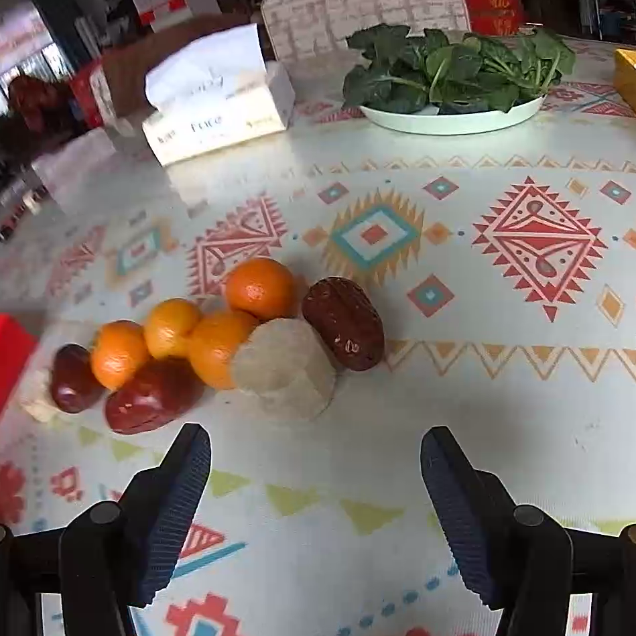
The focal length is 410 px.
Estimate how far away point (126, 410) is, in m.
0.164
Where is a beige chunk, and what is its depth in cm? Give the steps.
Location: (285, 368)
Edge pixels: (251, 337), (327, 405)
Span in the image = √((327 − 251)² + (405 − 337)²) = 102 px
Actual span ≈ 3.9 cm
Distance from the camera = focal length × actual span ÷ span in the image = 410 × 3.9 ÷ 102 = 15.7 cm
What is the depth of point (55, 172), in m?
0.607
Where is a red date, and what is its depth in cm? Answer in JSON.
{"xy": [343, 323], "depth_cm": 15.6}
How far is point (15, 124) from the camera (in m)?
2.505
